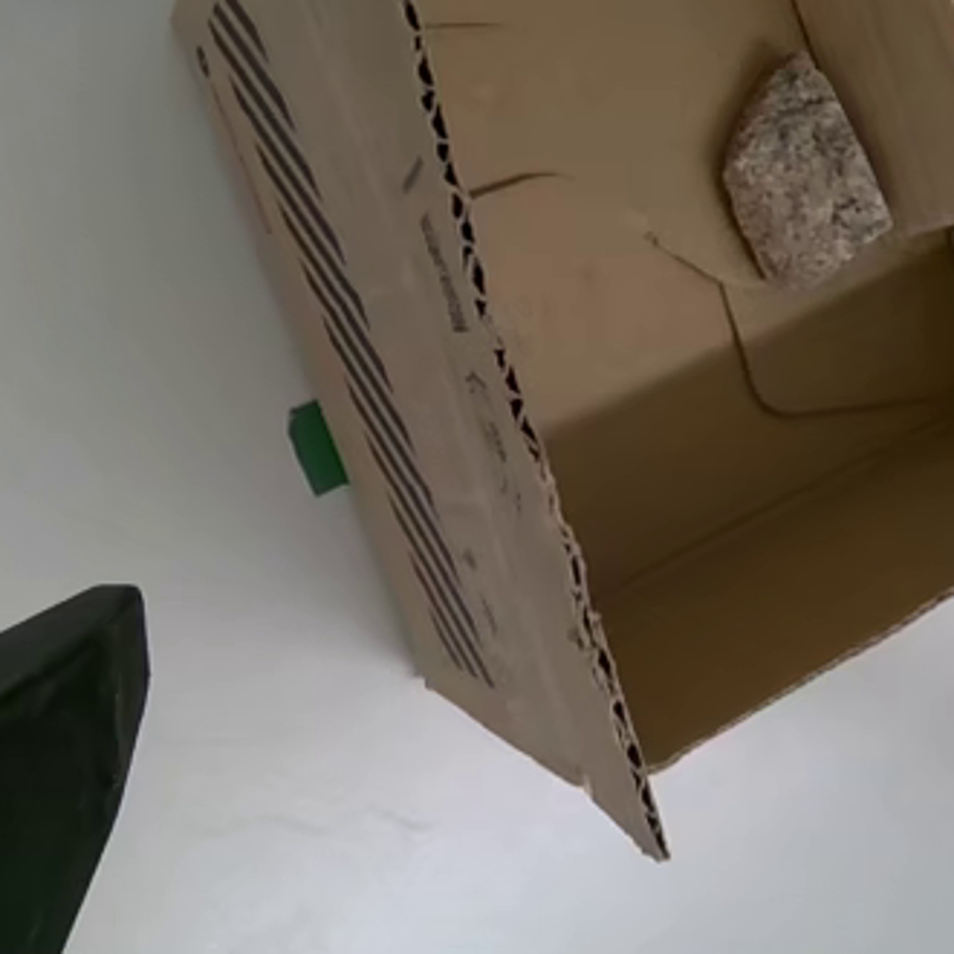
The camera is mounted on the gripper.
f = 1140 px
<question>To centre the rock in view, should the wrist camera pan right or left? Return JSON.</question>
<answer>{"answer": "right"}</answer>
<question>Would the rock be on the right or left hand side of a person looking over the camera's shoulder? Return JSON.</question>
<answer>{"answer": "right"}</answer>
